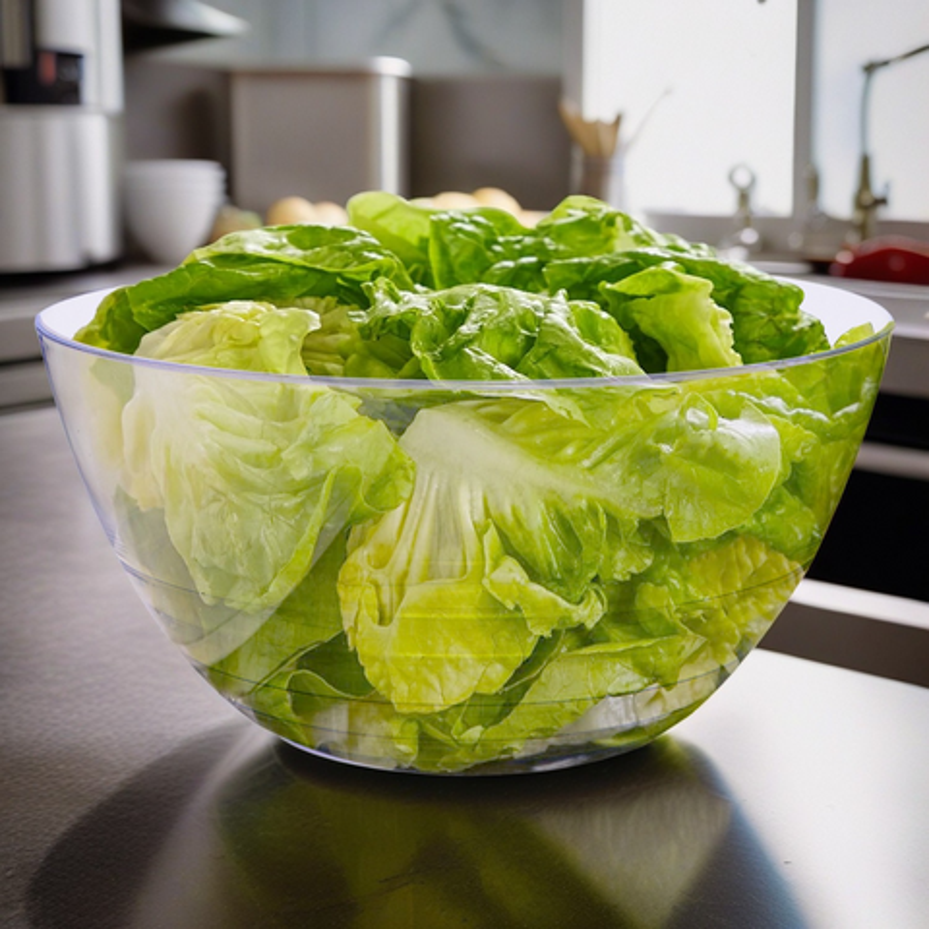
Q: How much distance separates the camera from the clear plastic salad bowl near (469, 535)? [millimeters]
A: approx. 559 mm
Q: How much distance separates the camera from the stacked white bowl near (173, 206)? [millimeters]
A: approx. 2425 mm
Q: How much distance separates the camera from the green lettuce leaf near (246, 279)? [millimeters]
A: approx. 624 mm
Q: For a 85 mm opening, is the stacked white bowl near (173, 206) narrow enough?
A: no
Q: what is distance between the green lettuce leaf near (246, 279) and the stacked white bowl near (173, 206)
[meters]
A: approx. 1.85 m
